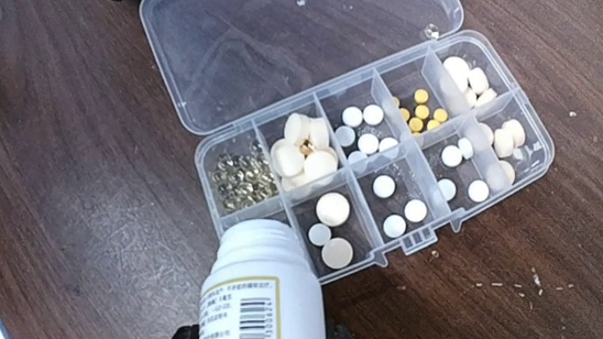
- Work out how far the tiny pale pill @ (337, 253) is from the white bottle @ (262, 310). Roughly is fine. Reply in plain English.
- I'd say 2 inches.
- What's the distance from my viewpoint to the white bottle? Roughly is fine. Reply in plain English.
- That's 3 inches.
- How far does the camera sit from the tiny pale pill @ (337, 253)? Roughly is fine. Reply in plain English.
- I'd say 5 inches.
